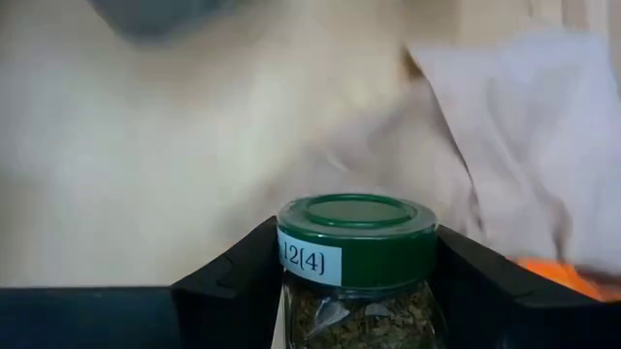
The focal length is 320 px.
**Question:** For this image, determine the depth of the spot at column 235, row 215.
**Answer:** approx. 18.4 centimeters

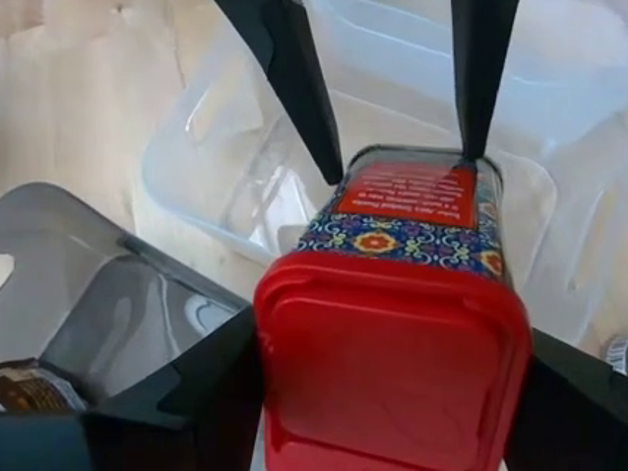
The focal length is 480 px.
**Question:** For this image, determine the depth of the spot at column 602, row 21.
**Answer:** approx. 30.4 centimeters

